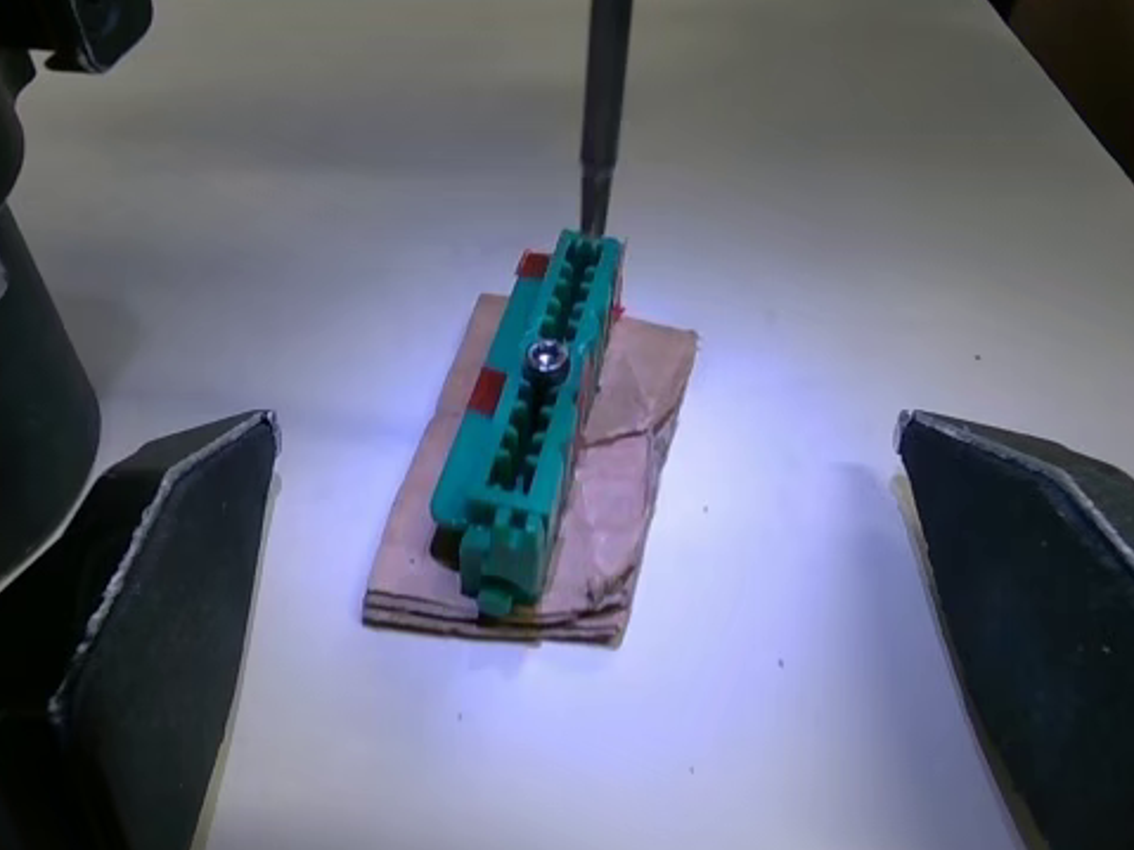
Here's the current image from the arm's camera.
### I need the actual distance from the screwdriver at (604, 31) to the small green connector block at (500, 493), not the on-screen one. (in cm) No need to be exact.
About 4 cm

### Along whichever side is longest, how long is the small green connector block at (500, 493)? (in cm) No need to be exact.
About 4 cm

